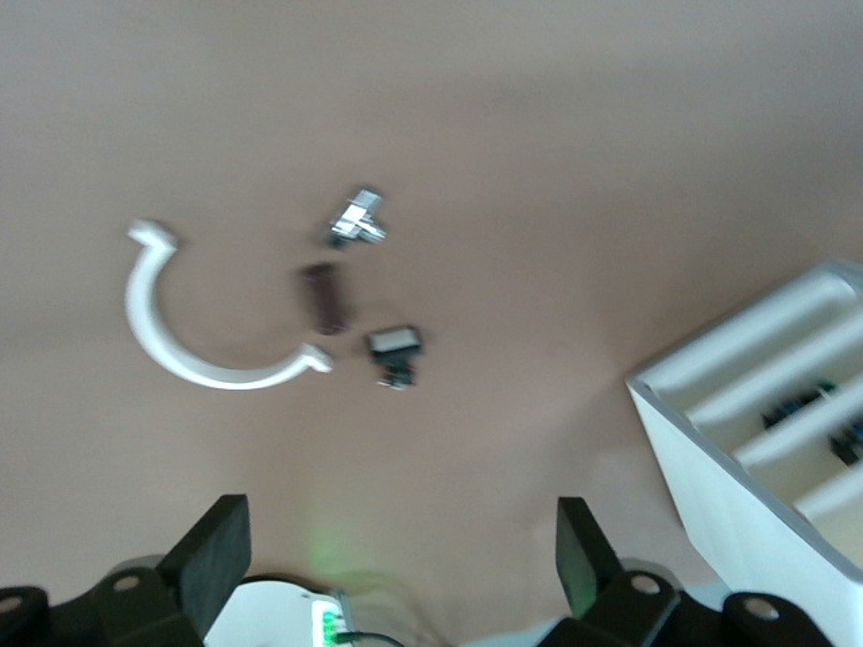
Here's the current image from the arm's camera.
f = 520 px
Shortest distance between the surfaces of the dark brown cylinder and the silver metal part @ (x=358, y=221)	2 centimeters
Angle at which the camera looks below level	61°
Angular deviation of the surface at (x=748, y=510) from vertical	2°
